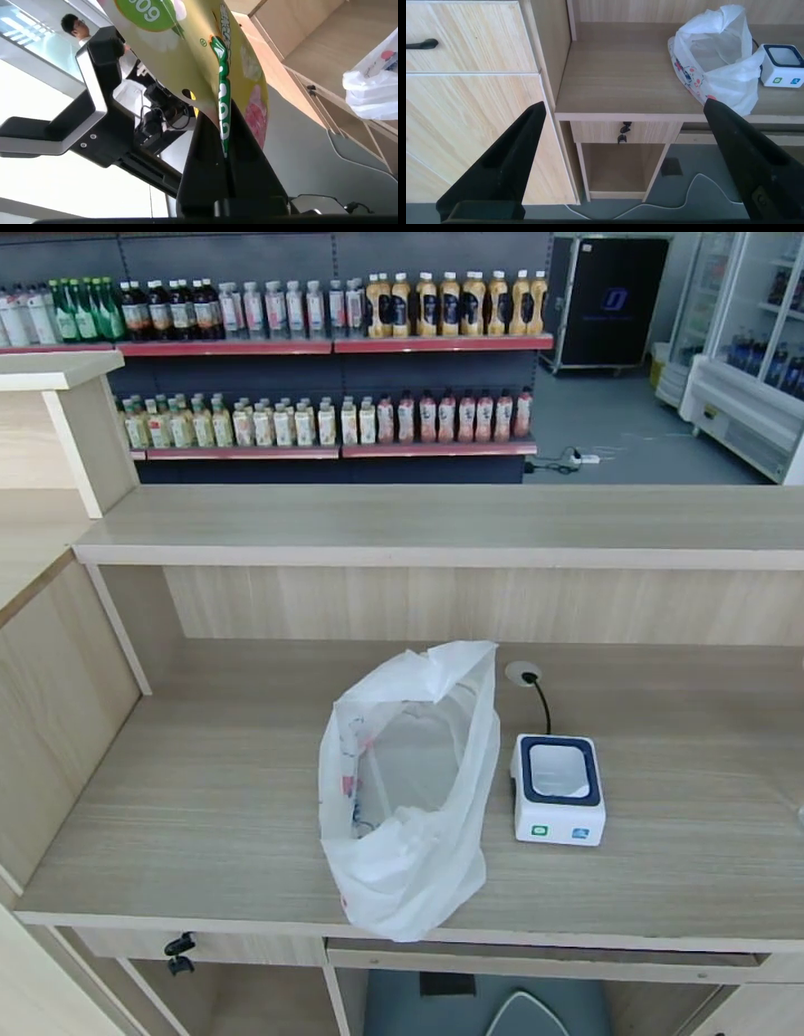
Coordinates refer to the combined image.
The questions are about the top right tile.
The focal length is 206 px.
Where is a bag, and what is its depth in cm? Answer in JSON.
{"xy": [713, 53], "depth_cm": 61.3}
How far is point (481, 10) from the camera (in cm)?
32.2
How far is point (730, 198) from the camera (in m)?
1.026
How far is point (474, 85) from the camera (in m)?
0.412
